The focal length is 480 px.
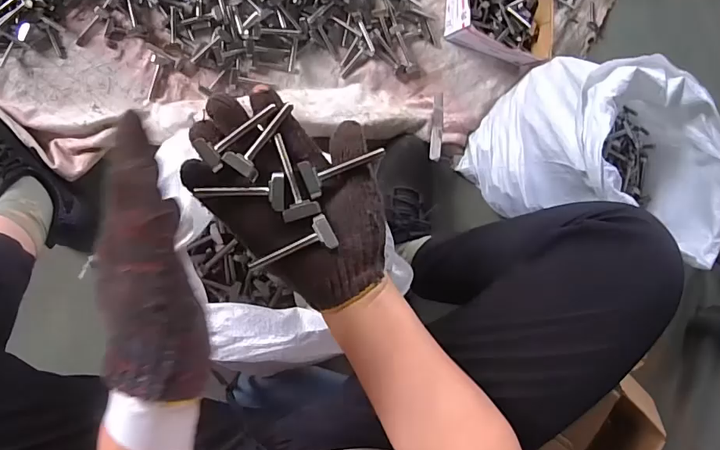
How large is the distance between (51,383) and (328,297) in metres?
0.230

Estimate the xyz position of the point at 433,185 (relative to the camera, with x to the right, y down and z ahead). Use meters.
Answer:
(0.105, -0.057, 0.677)

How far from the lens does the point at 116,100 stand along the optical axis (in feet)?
1.833

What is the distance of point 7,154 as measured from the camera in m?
0.452

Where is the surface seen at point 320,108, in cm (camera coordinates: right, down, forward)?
(-4.7, -15.2, 61.3)

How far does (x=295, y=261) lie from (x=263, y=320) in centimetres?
13.9

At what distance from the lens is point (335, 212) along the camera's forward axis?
328 millimetres

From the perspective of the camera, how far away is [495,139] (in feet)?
2.211

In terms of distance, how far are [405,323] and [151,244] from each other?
18.6 centimetres

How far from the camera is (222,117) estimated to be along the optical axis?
0.315 m

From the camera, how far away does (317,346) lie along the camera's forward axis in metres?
0.417

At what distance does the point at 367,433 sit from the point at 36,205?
0.420 metres

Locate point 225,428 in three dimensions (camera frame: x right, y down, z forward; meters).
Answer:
(-0.117, 0.184, 0.393)

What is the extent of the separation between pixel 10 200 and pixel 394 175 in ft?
1.559

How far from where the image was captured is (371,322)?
0.322 m

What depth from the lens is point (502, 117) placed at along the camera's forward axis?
670 mm

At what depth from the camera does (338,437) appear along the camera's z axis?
1.238ft
